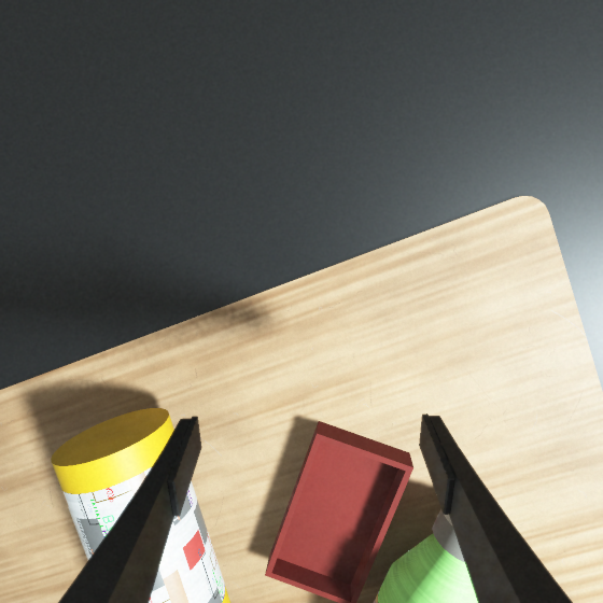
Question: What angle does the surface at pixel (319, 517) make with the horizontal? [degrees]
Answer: 0°

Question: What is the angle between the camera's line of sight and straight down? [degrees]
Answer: 12°

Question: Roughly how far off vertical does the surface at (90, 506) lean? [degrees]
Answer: 86°

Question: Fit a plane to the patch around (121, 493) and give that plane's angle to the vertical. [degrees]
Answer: 64°

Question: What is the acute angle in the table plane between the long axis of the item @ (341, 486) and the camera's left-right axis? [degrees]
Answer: 72°

